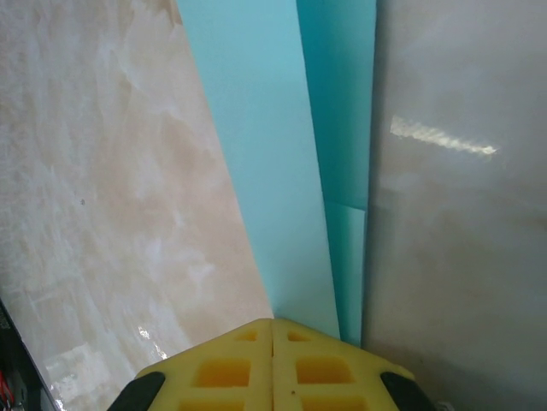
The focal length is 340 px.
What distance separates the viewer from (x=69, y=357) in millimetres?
211

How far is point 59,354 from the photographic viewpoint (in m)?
0.224

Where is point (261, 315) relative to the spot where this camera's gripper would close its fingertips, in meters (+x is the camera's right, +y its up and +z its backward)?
(-0.004, 0.005, -0.003)

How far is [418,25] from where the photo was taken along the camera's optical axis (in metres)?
0.062

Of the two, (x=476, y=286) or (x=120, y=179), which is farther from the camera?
(x=120, y=179)

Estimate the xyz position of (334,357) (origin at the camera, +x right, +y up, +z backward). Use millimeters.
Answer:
(13, -31, -70)

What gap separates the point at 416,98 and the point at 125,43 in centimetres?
11.4

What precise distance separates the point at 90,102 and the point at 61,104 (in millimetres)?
34

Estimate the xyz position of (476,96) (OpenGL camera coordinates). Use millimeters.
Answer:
(35, 19, -57)

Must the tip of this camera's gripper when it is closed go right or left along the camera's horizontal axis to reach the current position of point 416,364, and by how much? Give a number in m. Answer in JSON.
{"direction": "right", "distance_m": 0.029}

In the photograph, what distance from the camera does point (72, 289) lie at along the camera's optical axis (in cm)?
19.3

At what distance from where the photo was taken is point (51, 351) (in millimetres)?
235

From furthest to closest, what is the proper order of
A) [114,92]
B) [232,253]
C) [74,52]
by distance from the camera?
[74,52] > [114,92] > [232,253]

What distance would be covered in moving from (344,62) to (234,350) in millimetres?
64

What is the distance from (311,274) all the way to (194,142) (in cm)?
5.8

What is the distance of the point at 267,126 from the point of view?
76mm

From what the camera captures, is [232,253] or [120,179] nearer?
[232,253]

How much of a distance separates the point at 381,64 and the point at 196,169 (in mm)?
64

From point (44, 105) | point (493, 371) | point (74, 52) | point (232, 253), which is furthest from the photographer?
point (44, 105)

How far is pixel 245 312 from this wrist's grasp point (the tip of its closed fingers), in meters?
0.012

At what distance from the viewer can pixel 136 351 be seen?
149mm

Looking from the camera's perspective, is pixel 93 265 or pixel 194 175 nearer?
pixel 194 175

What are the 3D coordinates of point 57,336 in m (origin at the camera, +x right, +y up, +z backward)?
(-0.144, -0.085, -0.222)

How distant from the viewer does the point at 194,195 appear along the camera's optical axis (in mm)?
110

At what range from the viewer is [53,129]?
0.605 feet

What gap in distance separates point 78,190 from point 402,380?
0.171m

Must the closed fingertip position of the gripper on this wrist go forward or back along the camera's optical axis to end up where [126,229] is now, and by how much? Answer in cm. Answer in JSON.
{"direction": "forward", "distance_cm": 4.9}
